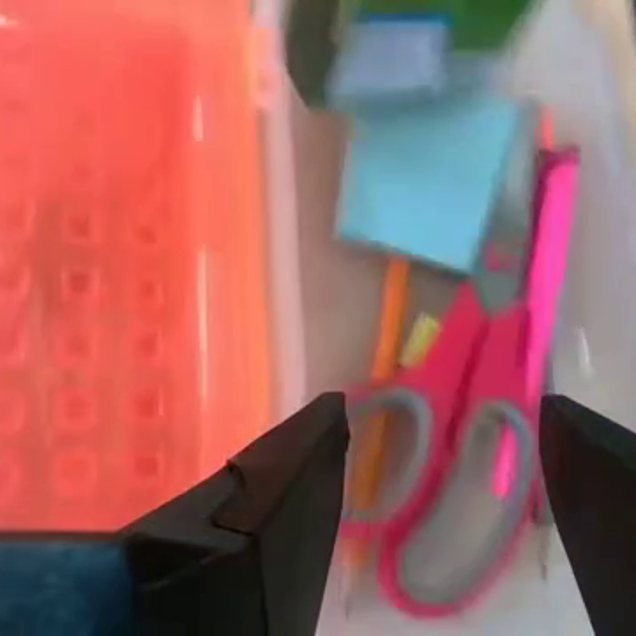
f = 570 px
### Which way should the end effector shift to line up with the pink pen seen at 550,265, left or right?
Looks like right.

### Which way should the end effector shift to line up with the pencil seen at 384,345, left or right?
Looks like left.

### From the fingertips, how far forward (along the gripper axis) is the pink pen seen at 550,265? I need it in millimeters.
Roughly 103 millimeters.

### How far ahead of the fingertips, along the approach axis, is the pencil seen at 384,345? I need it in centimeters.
Estimated 8 centimeters.

